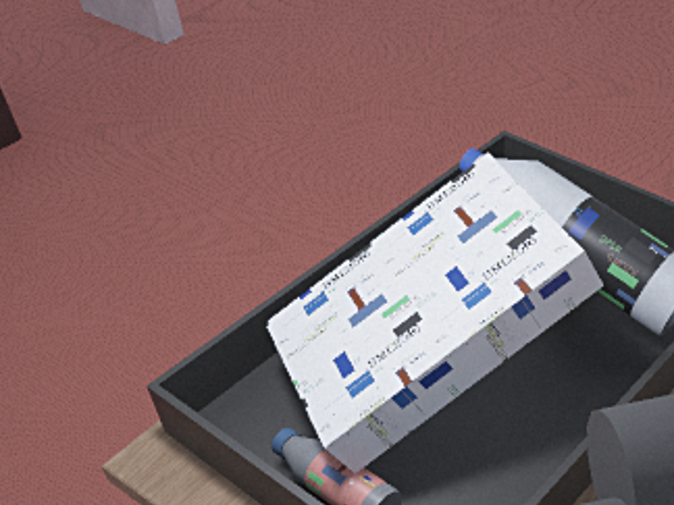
1. Can you tell how far the surface at (248, 387) is from the camera? Use cm.
105
2. Can you tell how far the bottle seen at (340, 481) is from the camera? Use cm.
87
3. Can you tell how far the surface at (354, 298) is from the camera? Use cm.
95
